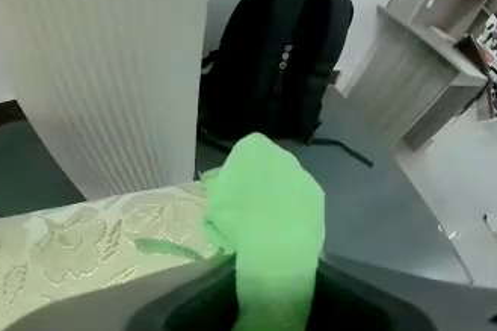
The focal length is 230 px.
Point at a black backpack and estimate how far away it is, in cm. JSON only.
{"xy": [275, 55], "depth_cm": 50.1}
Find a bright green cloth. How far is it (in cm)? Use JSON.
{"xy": [268, 213], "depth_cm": 9.9}
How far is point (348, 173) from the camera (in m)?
0.762
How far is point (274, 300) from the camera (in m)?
0.087
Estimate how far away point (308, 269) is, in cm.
8.8
